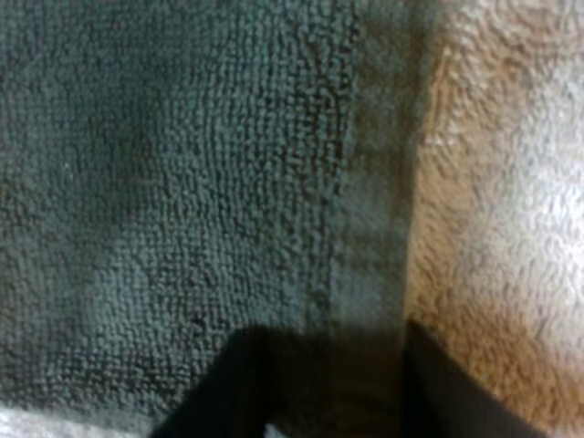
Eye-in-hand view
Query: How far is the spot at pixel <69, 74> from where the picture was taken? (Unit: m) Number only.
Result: 0.101
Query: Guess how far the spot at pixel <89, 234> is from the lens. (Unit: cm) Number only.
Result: 10.7
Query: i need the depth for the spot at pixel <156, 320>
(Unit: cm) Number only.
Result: 10.9
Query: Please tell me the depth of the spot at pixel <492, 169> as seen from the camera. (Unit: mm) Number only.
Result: 96
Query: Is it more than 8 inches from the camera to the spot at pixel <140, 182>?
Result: nope
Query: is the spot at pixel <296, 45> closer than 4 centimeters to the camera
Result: nope
